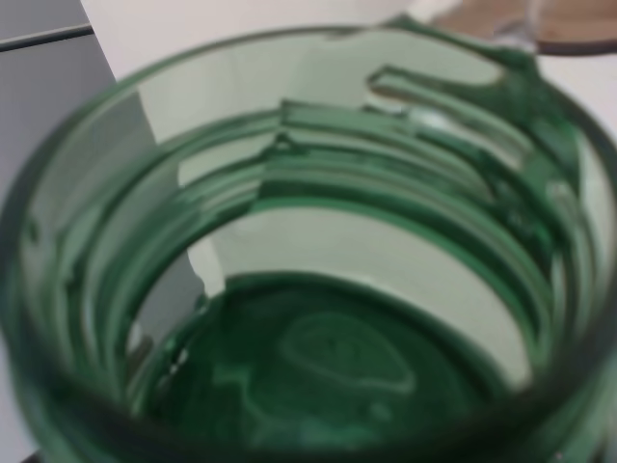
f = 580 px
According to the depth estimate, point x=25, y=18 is 44 centimetres from the camera.
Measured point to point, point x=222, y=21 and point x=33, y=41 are 24 centimetres apart.
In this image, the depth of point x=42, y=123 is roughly 44 centimetres.
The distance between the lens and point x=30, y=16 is 44 centimetres.
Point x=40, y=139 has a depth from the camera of 44 centimetres.
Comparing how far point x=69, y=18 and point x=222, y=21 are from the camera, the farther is point x=69, y=18.
